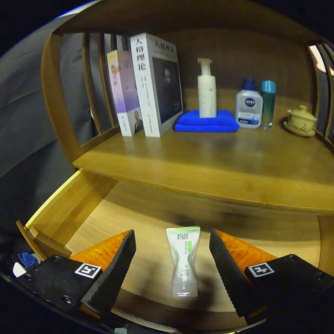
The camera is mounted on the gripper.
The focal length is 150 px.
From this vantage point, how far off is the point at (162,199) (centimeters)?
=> Maybe 31.2 cm.
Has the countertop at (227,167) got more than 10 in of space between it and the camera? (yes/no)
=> No.
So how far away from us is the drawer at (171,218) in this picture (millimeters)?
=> I'd say 269 mm.
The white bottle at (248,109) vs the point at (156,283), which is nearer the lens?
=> The point at (156,283), I think.
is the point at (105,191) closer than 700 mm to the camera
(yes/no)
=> Yes.
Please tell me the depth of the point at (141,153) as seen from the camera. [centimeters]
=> Maybe 26.0 cm.
